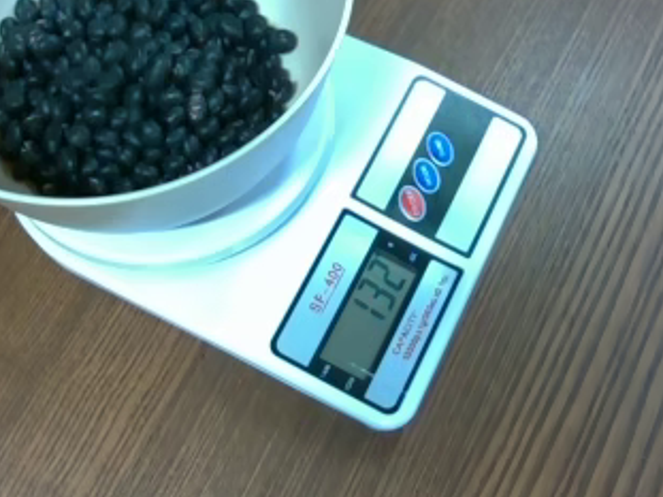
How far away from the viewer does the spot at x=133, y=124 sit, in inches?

10.2 inches from the camera.

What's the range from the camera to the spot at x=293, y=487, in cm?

27.0 centimeters from the camera.

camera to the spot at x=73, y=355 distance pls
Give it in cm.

About 28.7 centimeters.

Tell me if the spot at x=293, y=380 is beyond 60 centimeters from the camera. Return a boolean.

false

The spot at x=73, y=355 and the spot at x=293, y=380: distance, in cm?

~9.7 centimeters

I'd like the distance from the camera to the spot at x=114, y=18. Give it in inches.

The spot at x=114, y=18 sits about 10.9 inches away.

